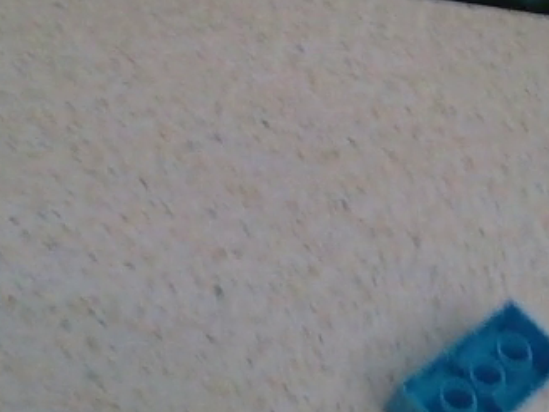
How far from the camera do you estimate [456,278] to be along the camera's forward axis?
0.288 metres

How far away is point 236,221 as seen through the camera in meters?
0.292

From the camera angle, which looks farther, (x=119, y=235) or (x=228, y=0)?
(x=228, y=0)

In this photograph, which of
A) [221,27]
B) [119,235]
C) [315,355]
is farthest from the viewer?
[221,27]

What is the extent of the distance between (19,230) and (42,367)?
0.067 meters

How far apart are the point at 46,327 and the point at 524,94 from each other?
0.291m

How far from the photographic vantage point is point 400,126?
0.350 meters

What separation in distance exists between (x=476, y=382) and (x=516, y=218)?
11.3 centimetres

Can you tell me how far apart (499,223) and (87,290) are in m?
0.192

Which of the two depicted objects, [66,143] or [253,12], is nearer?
[66,143]

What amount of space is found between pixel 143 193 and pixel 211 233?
0.038 meters

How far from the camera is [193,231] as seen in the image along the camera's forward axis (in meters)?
0.285

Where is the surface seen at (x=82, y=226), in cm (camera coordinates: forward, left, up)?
(27.8, 8.3, -0.9)

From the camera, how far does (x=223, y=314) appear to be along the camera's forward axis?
0.851ft

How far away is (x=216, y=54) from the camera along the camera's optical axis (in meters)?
0.370

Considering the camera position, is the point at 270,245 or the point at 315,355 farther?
the point at 270,245

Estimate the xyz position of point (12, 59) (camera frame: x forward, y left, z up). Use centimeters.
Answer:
(34.3, 13.9, 7.7)

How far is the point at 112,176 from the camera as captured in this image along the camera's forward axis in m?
0.299

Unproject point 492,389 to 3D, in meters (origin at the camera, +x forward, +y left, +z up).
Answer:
(0.229, -0.077, -0.065)

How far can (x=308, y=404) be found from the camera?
239 millimetres

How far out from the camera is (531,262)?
0.301m

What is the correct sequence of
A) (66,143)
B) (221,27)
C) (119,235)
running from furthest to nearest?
1. (221,27)
2. (66,143)
3. (119,235)

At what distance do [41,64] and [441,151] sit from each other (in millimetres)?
214
